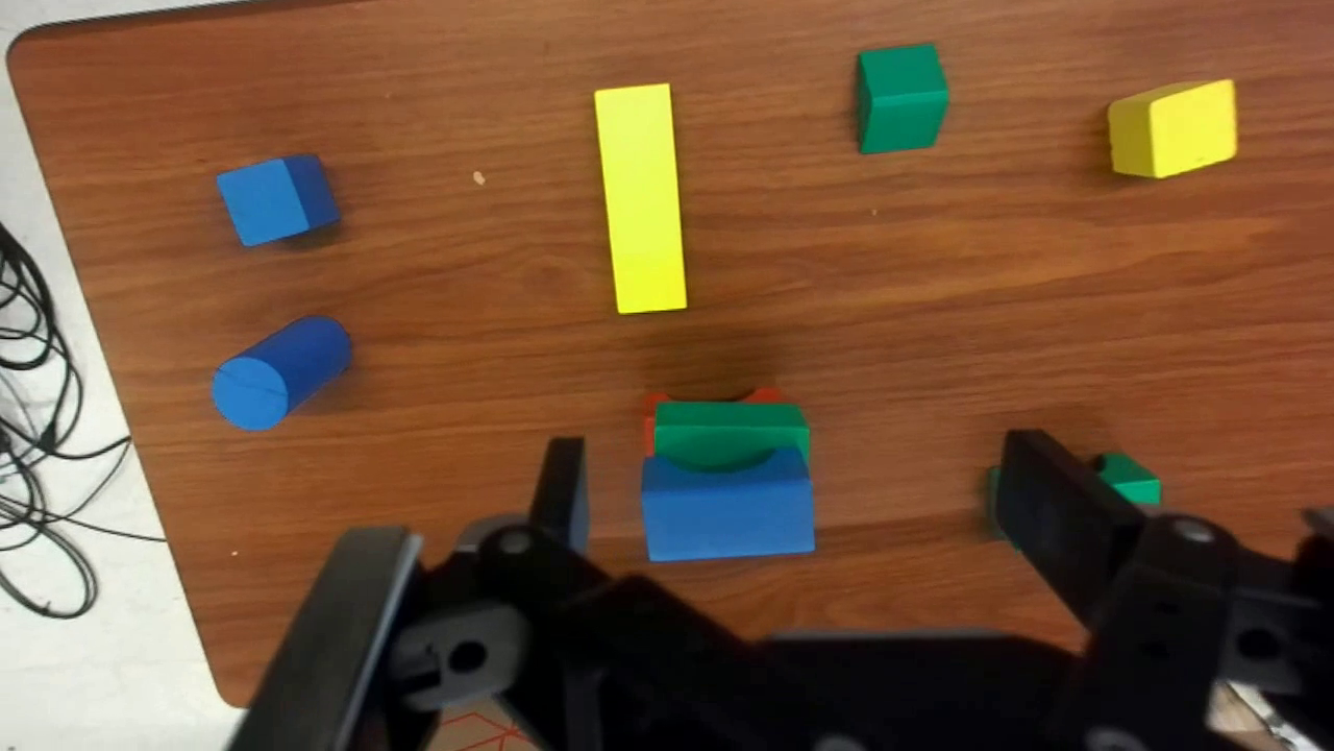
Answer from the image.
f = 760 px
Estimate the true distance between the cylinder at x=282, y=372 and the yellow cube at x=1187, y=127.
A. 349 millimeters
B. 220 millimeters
A. 349 millimeters
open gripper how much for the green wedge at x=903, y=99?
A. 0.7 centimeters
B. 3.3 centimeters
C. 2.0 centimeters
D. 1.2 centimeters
B. 3.3 centimeters
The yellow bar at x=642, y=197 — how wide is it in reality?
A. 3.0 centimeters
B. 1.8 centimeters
A. 3.0 centimeters
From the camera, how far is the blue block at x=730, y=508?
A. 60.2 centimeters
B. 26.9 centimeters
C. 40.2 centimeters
B. 26.9 centimeters
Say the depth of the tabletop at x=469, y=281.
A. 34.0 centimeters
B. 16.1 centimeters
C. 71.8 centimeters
A. 34.0 centimeters
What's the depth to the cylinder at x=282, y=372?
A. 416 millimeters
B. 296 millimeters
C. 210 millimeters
B. 296 millimeters
